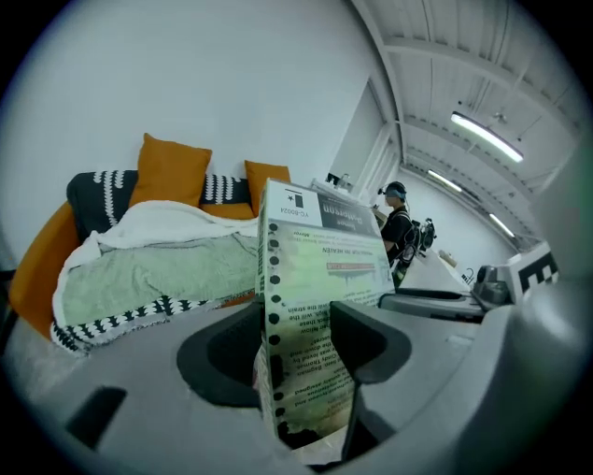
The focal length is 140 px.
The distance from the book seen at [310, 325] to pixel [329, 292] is 0.03 m.
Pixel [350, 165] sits 2.27 m from the camera.
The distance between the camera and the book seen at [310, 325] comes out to 0.10 m.
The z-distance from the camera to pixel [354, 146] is 2.01 m.
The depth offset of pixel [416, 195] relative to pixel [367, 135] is 1.86 m.
